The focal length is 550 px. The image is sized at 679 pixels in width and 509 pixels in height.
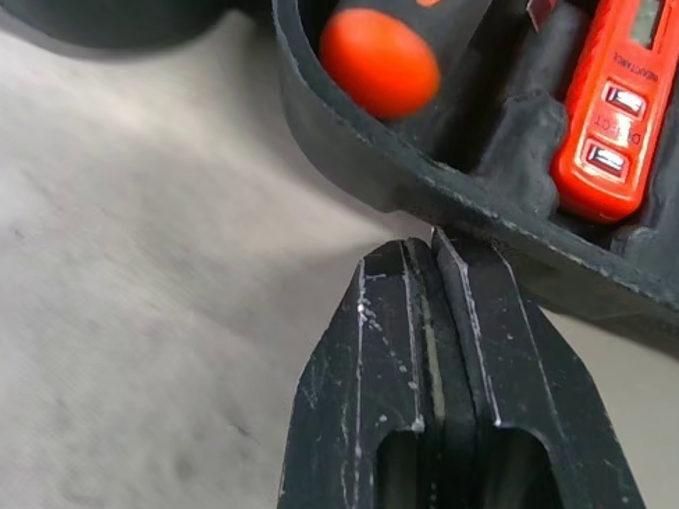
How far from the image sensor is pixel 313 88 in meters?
0.08

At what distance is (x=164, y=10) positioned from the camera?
0.323ft

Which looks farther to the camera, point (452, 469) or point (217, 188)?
point (217, 188)

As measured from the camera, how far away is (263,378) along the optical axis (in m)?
0.10

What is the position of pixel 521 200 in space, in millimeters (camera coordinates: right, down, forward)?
(30, -9, 90)

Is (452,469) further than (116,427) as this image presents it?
No

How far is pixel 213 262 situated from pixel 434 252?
39 millimetres

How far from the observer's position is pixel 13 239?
9.6cm

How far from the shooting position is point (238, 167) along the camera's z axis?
4.11 inches

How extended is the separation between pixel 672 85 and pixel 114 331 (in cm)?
11.4

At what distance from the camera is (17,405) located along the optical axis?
9.0 centimetres

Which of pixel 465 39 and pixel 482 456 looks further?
pixel 465 39

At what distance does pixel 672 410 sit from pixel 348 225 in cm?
7.1

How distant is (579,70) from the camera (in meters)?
0.10

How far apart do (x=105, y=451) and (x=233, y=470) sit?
2.0 cm

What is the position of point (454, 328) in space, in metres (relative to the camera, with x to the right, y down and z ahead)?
(0.015, 0.010, 0.071)

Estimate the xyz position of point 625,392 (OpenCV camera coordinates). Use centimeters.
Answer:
(5.4, 2.6, 10.2)

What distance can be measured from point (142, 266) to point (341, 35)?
0.05m

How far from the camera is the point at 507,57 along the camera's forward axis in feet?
0.36

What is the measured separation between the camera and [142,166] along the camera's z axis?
0.10 meters

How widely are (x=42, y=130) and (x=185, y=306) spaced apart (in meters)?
0.04
